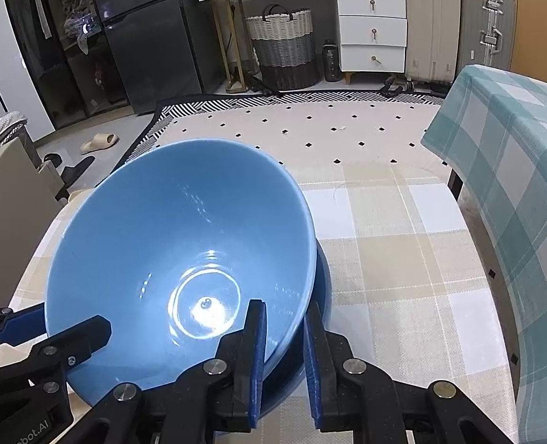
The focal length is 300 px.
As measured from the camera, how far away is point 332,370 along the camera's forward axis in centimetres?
7.5

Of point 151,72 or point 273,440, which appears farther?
point 151,72

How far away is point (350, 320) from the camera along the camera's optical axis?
251 mm

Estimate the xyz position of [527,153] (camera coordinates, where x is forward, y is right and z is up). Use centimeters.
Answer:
(28.9, 34.8, 10.1)

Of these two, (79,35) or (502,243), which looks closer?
(502,243)

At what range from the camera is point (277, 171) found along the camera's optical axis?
0.161 m

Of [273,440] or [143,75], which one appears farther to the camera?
[143,75]

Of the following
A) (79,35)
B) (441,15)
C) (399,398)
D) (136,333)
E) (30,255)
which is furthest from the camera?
(79,35)

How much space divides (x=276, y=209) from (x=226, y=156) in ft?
0.165

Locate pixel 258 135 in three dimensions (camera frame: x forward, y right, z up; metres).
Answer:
(1.299, -0.067, 0.391)

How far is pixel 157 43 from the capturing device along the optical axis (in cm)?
141.1

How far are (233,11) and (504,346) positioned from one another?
194.3 centimetres

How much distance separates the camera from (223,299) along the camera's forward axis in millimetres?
205

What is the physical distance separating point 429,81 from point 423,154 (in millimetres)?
772

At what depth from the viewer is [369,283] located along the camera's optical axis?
274 mm

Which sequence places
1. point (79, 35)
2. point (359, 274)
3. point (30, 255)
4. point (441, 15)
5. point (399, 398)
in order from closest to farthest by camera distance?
point (399, 398) < point (359, 274) < point (30, 255) < point (441, 15) < point (79, 35)

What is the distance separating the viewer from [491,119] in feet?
1.236

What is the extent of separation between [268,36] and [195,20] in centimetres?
44.4

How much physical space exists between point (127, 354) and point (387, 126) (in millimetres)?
1344

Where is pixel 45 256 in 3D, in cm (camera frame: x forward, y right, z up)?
(36.2, -35.8, -4.8)

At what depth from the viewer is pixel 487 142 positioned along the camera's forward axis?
1.323ft

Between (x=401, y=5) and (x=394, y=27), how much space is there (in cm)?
14.7

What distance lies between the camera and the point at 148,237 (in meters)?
0.213
